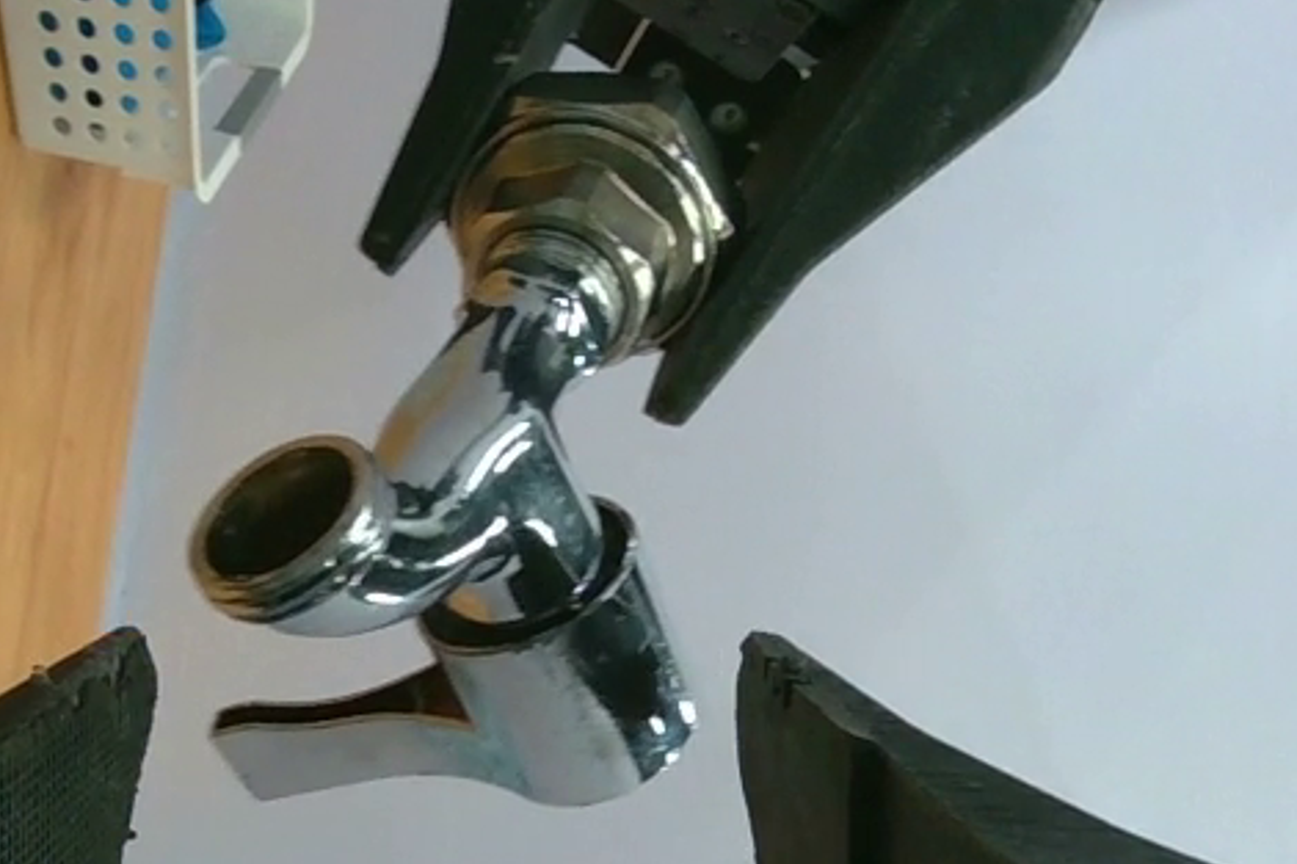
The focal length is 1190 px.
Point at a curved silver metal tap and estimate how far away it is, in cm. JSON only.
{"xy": [440, 528], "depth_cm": 12.6}
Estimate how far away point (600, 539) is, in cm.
13.7
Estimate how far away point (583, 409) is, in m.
0.745
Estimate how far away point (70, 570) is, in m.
0.662
